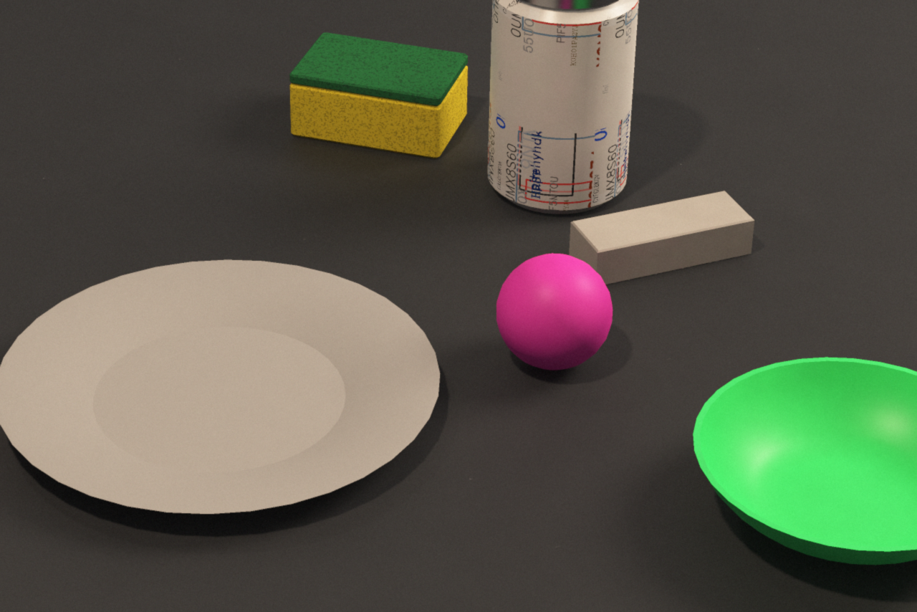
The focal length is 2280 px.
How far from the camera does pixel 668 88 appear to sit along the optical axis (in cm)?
137.3

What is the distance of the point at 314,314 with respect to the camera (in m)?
1.139

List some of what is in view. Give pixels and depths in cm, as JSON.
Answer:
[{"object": "sponge", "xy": [379, 94], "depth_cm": 128.1}, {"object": "ball", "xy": [554, 312], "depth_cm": 108.3}]

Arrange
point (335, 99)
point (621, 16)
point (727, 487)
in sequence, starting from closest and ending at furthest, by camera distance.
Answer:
point (727, 487)
point (621, 16)
point (335, 99)

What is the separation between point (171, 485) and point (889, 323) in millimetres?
382

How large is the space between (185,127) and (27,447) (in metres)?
0.334

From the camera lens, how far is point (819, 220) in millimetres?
1246

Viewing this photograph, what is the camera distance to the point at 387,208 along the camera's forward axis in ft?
4.093

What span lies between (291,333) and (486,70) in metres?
0.315

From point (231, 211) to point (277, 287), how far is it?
101 millimetres

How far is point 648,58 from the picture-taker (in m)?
1.406

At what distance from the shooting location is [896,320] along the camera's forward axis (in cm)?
116.3

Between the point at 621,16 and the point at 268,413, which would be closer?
the point at 268,413

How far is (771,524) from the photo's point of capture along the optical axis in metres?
0.967

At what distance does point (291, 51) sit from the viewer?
140.5 cm

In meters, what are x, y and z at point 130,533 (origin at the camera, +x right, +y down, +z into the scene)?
(-0.145, 0.100, 1.007)

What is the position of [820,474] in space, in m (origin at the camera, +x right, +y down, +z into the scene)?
(0.166, 0.077, 1.046)

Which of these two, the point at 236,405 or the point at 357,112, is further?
the point at 357,112
